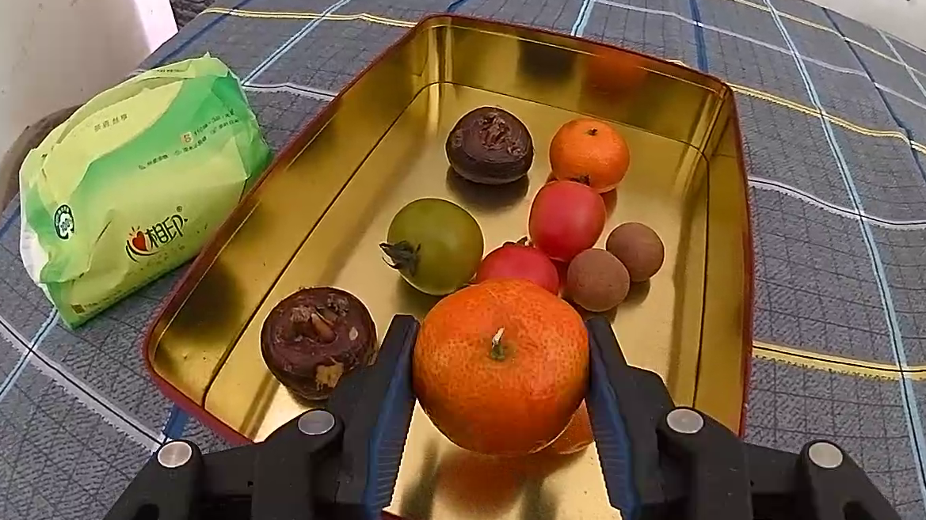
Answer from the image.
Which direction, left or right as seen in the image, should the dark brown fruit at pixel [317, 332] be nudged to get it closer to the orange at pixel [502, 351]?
right
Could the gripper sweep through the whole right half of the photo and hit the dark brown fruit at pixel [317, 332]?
no
